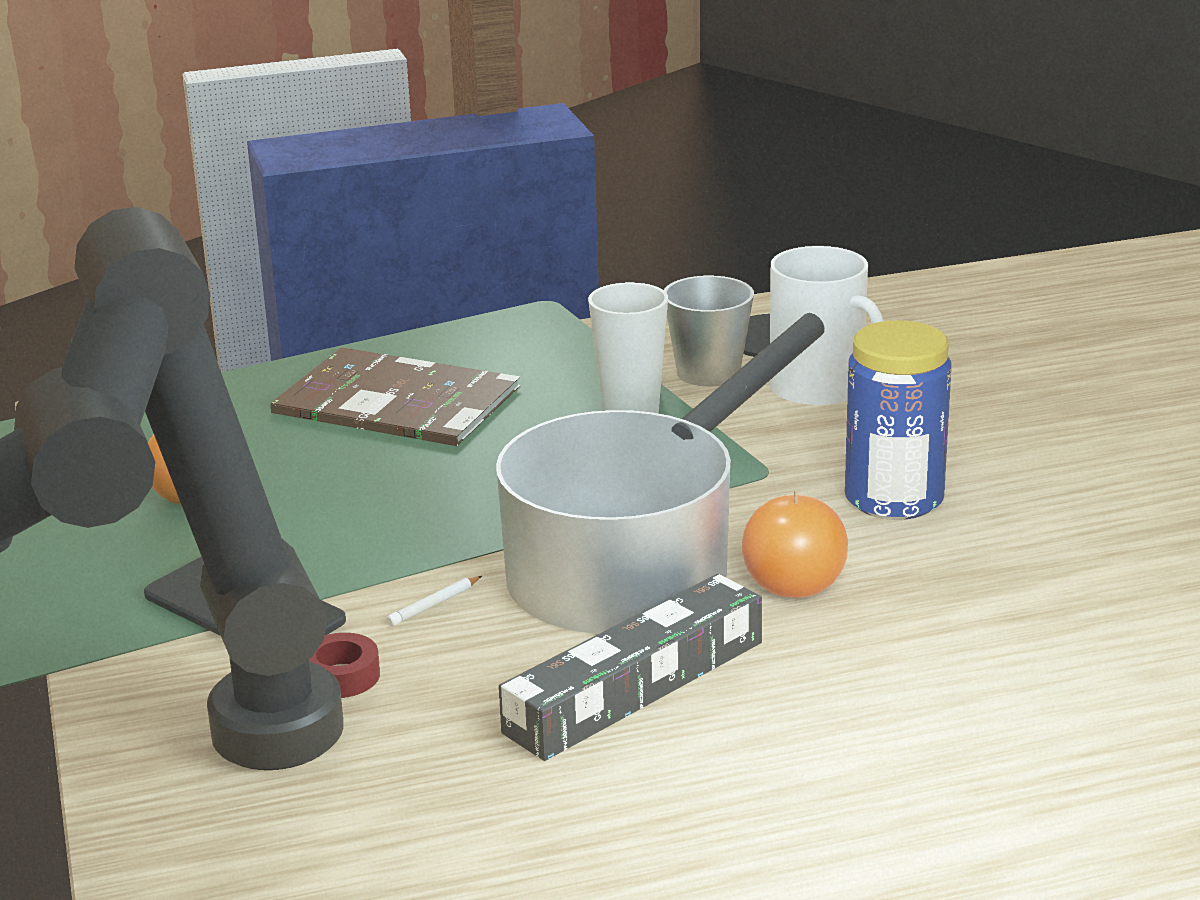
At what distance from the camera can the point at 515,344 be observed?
1934mm

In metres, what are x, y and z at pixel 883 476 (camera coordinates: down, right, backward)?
(0.020, 0.217, -1.604)

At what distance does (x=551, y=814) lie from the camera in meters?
1.31

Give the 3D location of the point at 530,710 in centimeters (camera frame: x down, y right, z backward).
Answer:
(16.8, -4.5, -134.7)

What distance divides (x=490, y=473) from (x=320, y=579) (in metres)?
0.20

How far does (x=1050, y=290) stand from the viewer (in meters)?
2.02

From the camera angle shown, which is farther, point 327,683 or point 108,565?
point 108,565

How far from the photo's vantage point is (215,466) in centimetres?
126.2

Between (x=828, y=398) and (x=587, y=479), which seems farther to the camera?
(x=828, y=398)

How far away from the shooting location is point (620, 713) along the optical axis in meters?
1.39

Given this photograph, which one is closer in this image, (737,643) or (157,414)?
(157,414)

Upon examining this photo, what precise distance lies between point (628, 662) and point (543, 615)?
0.439ft

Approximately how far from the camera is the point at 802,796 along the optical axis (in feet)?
4.32

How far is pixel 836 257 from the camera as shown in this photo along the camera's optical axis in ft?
5.99

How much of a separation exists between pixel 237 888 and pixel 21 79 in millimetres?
3409

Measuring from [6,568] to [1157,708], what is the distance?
85.2 cm

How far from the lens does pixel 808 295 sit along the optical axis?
5.784 feet
